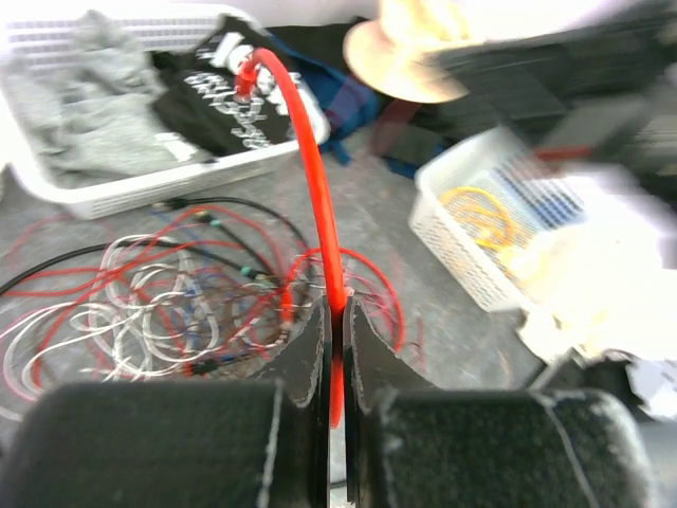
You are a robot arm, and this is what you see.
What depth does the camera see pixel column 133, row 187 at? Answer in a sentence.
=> I'd estimate 41.0 cm.
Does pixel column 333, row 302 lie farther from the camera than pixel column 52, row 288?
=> Nope.
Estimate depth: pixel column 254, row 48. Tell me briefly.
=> About 55.7 cm.
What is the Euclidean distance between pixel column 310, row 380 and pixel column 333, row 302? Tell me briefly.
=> ~5.5 cm
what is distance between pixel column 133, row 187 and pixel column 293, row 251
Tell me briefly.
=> Close to 22.1 cm.
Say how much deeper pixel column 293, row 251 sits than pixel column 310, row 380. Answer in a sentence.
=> It's 49.2 cm farther away.
